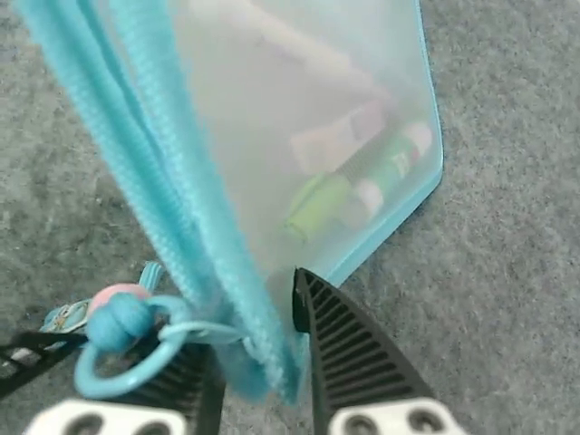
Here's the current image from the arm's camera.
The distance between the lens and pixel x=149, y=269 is 197 mm.
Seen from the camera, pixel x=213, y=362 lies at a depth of 77 mm.
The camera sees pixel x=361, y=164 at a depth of 186 mm.
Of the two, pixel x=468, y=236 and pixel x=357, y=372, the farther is pixel x=468, y=236.
